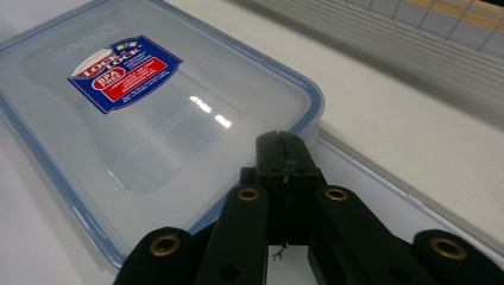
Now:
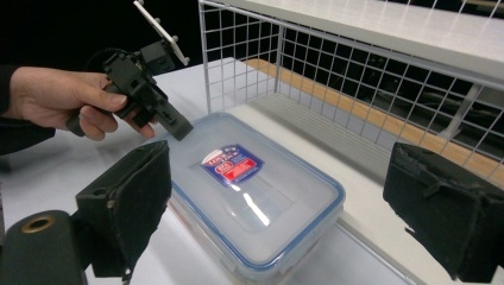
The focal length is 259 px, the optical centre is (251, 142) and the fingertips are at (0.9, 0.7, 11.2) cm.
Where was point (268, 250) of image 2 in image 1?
[173, 221]
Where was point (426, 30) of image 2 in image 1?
out of view
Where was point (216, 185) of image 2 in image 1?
[90, 112]
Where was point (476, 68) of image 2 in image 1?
out of view
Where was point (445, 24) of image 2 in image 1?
out of view
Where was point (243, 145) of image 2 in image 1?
[150, 36]
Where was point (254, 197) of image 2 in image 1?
[159, 122]
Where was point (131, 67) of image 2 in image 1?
out of view
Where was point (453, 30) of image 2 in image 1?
out of view
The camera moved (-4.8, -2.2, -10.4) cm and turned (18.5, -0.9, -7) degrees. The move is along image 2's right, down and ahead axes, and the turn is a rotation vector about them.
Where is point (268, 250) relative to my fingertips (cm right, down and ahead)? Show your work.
In image 1: (173, 221)
Lens distortion: small
With the camera's turn undone = (173, 221) rotated by (-18.5, 0.9, 7) degrees = (149, 313)
Parallax in x = 149 − 268 = -119 px
Pixels from centre = 149 − 251 = -102 px
Depth = (focal length × move right − pixels from centre × move ahead) / parallax = (259 × (-4.8) − (-102) × (-10.4)) / (-119) = (-1243.2 − 1060.8) / (-119) = -2304 / (-119) = 19.4 cm
Right of the camera = (x − centre x) × depth / focal length = (268 − 251) × 19.4 / 259 = 1.3 cm
Down from the camera = (y − centre y) × depth / focal length = (250 − 142) × 19.4 / 259 = 8.1 cm
Offset = (right, down, depth) − fingertips = (1.3, 8.1, 19.4) − (0.9, 0.7, 11.2) = (0.4, 7.4, 8.2) cm
Between the fingers? no
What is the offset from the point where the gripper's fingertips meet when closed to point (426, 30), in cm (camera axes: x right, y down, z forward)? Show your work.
In image 1: out of view, so can't triangulate
Depth ≈ 19.4 cm
Right of the camera = (x − centre x) × depth / focal length = (426 − 251) × 19.4 / 259 = 13.1 cm
Down from the camera = (y − centre y) × depth / focal length = (30 − 142) × 19.4 / 259 = -8.4 cm
Offset = (right, down, depth) − fingertips = (13.1, -8.4, 19.4) − (0.9, 0.7, 11.2) = (12.2, -9.1, 8.2) cm
Between the fingers? no
